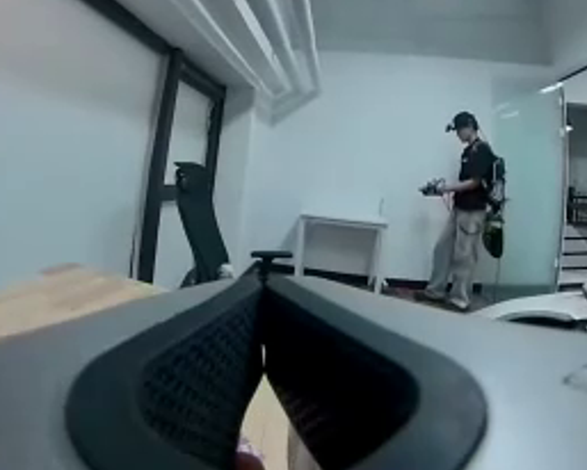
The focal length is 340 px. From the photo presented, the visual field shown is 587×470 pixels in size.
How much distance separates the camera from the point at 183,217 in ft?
5.115

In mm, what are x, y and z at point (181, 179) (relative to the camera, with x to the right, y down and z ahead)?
(-549, -256, 1636)

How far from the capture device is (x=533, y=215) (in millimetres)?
3463

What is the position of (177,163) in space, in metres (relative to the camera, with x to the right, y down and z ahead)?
(-0.595, -0.346, 1.679)

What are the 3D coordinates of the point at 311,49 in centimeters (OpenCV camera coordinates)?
(15.0, -128.8, 217.2)

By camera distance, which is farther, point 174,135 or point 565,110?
point 565,110

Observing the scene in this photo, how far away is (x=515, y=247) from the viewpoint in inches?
139.44

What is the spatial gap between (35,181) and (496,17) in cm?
454.4

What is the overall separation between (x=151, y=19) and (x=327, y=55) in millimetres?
2483

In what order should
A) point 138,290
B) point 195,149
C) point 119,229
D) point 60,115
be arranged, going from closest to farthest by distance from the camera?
1. point 138,290
2. point 60,115
3. point 119,229
4. point 195,149

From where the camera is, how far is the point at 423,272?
3668 millimetres

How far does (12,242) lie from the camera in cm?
107.7

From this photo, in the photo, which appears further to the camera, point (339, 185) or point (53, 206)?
point (339, 185)

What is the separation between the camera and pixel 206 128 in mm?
2600

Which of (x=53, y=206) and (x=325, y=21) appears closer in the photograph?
(x=53, y=206)

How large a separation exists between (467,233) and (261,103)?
225.8 centimetres

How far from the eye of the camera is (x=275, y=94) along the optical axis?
134.21 inches

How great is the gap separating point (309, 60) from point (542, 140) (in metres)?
2.805

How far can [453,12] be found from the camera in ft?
10.446

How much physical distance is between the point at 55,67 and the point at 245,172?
5.923ft

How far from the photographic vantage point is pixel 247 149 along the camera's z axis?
8.959ft

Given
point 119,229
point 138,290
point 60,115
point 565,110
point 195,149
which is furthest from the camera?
point 565,110

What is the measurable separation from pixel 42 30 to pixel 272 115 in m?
2.780
